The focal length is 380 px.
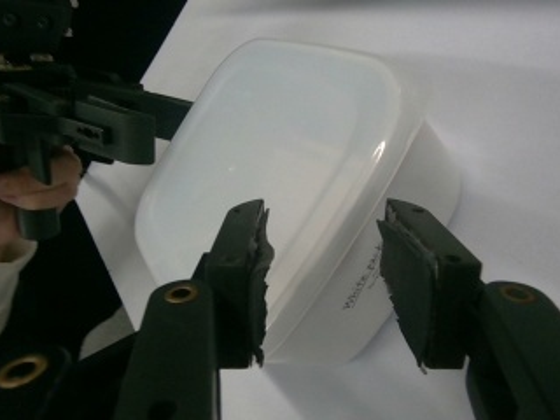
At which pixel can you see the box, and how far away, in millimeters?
[291, 147], 128 millimeters

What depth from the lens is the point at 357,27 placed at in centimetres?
23.4

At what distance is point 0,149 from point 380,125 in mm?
225

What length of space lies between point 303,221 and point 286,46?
79 millimetres

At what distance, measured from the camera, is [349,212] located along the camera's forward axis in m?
0.10

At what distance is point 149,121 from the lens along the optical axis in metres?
0.18

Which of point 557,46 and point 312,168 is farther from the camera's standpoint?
point 557,46

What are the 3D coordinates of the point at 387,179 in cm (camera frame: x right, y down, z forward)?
(3.0, -0.9, 10.5)

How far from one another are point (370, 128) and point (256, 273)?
0.06 m

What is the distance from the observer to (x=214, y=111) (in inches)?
6.86

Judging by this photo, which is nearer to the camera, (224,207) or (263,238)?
(263,238)

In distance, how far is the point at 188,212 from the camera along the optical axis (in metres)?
0.16

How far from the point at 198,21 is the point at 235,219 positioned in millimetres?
401

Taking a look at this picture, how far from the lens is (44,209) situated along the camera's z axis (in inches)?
9.71

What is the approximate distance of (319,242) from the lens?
0.11m

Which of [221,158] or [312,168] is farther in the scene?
[221,158]

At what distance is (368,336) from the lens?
0.15 m

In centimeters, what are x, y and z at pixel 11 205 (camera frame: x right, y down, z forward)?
(-17.8, -0.3, 25.7)
